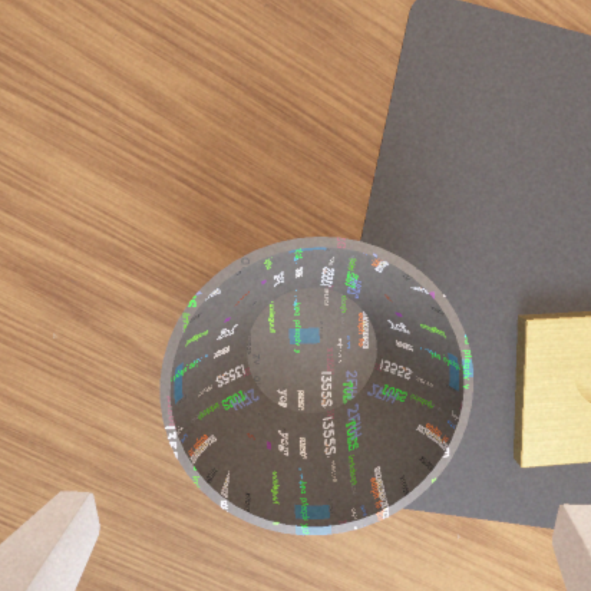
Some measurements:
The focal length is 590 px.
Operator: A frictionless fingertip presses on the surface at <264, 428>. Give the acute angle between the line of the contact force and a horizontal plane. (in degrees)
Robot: 31
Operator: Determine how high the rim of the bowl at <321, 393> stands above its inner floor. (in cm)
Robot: 5
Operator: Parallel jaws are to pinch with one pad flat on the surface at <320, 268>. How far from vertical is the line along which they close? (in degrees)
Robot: 61
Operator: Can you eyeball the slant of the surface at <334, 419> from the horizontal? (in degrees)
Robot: 57
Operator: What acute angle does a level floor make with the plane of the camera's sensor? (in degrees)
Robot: 11
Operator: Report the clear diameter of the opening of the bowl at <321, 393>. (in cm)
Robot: 10
